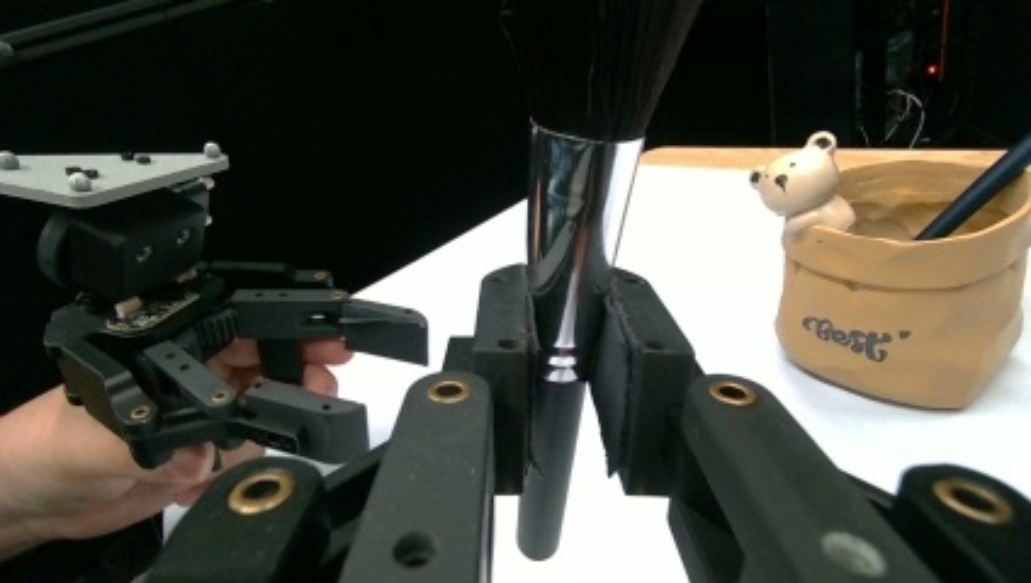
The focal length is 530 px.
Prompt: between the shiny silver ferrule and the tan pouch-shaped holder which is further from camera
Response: the tan pouch-shaped holder

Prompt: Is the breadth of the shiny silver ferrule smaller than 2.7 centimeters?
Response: yes

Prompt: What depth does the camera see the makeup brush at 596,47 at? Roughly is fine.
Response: 6 centimeters

